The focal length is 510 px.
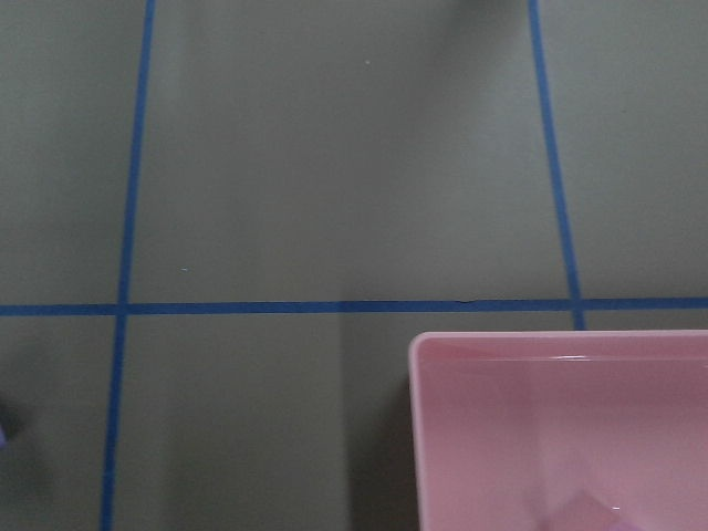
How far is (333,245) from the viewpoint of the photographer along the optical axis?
18.53 inches

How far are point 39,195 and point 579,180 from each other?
512 mm

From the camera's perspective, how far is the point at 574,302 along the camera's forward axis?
0.452 metres

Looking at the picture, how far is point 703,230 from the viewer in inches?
18.20

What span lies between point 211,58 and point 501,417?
1.448 ft

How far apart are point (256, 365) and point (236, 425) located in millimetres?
52

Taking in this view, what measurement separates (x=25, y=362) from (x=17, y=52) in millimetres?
324

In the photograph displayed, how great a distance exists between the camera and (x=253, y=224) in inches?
18.82

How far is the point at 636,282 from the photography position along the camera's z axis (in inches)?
17.85

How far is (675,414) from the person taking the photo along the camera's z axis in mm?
422

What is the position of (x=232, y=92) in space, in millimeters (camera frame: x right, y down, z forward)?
(-121, -175, 512)

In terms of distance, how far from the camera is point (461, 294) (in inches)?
17.95

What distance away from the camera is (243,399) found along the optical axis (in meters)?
0.441

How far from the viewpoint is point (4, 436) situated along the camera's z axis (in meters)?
0.440

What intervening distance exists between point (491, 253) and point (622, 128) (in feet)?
0.589

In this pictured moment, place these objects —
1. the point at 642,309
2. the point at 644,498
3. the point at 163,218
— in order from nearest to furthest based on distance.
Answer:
the point at 644,498 < the point at 642,309 < the point at 163,218

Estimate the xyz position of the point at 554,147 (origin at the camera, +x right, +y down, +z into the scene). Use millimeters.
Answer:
(190, -114, 486)

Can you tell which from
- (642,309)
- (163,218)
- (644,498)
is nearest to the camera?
(644,498)

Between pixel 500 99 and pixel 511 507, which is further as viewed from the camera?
pixel 500 99

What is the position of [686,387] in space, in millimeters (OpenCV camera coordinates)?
(277, 100, 427)

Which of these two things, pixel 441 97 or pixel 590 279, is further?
pixel 441 97

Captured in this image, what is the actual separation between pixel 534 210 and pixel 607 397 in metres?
0.173

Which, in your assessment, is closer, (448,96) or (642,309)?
(642,309)
